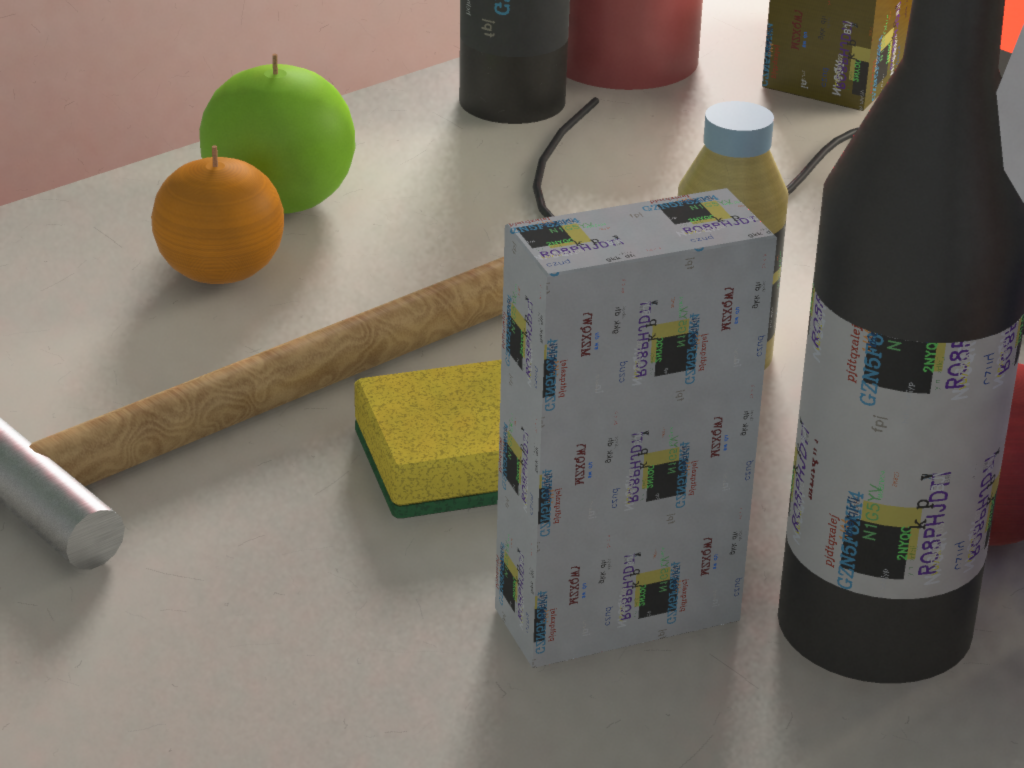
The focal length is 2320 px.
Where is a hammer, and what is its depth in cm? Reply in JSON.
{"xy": [215, 406], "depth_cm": 99.2}
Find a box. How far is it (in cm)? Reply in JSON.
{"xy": [629, 421], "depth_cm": 83.2}
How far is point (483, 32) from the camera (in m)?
1.256
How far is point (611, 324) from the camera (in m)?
0.807
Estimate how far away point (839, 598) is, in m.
0.861
